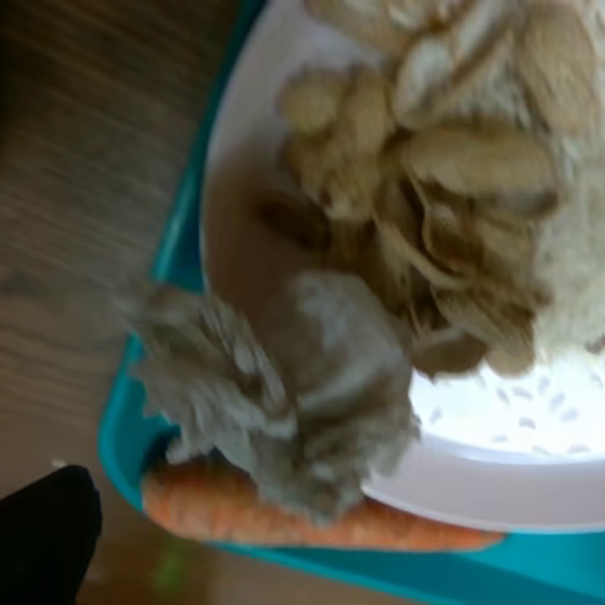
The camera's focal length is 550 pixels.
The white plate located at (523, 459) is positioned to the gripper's right.
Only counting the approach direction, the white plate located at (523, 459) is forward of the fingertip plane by 3 in.
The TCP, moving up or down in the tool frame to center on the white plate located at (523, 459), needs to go 2 in down.
